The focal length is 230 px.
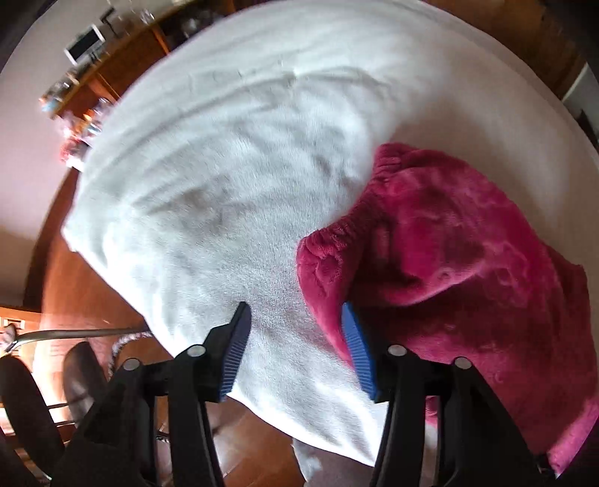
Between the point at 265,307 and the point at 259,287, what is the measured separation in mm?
22

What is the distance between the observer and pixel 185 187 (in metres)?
0.273

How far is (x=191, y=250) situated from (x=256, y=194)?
103 millimetres

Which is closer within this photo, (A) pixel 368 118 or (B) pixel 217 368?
(B) pixel 217 368

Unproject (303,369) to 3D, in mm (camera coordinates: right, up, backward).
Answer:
(7, -125, -211)

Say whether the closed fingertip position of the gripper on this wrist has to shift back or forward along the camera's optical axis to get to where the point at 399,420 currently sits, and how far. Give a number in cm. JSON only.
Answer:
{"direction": "back", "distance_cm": 8.4}

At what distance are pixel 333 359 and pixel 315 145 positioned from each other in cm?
24.1

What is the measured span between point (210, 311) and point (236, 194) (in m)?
0.138

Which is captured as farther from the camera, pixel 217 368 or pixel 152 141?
pixel 152 141

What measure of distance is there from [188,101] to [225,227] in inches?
9.91

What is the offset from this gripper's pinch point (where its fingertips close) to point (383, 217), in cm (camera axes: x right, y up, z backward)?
(6.8, 5.8, -4.0)

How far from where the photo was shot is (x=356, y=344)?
95 mm

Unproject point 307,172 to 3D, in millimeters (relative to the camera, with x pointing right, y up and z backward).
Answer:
(12, 87, -256)

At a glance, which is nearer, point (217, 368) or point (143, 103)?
point (217, 368)

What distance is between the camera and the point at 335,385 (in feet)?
0.662

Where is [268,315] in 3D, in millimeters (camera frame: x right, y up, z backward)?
(-29, -71, -229)

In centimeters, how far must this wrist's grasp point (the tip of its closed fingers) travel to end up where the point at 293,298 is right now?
10.2

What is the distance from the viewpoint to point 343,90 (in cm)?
25.5

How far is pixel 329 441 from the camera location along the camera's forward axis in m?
0.188

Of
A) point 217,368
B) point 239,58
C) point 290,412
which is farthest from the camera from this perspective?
point 239,58

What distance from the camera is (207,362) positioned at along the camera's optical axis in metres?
0.073

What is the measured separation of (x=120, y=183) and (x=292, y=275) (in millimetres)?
335

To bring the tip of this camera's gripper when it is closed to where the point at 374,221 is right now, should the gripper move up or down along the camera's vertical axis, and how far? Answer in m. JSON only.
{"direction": "up", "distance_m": 0.054}

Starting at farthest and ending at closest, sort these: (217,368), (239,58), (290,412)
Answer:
1. (239,58)
2. (290,412)
3. (217,368)

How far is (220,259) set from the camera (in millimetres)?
247

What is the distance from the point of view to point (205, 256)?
0.250 metres

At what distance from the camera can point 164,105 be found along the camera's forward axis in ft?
1.023
